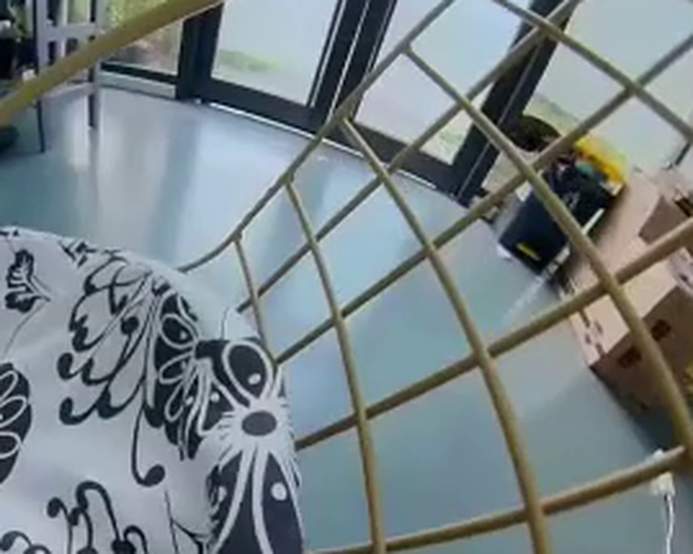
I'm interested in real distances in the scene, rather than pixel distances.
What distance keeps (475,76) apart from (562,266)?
3.188 ft

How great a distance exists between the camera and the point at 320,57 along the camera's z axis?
195.2 centimetres

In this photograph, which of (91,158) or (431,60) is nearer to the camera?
(91,158)

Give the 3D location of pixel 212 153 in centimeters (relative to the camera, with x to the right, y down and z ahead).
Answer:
(-52.2, -53.2, 157.2)

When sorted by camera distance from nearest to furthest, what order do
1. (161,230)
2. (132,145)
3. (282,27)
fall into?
(161,230) < (132,145) < (282,27)

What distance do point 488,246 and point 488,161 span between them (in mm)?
470

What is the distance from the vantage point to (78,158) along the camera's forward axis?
1.202 m

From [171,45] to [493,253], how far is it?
193.3 centimetres

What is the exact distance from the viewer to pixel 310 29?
188.6 cm

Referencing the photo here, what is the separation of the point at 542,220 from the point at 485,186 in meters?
0.384

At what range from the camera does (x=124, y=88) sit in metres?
1.930

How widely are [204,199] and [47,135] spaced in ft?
2.214

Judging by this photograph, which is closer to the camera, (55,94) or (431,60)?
(55,94)

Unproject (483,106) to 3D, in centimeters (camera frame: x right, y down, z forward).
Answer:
(68.8, -83.7, 199.9)

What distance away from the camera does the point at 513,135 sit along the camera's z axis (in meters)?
1.983

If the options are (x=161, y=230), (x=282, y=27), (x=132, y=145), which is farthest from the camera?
(x=282, y=27)

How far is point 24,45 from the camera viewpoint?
1360 mm

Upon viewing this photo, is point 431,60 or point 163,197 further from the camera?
point 431,60

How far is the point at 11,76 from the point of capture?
1.380 m

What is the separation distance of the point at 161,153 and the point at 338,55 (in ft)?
3.400

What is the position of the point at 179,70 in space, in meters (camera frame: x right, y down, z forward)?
(-0.808, -1.151, 1.935)

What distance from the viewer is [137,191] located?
45.55 inches

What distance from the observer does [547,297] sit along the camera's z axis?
1.814 meters
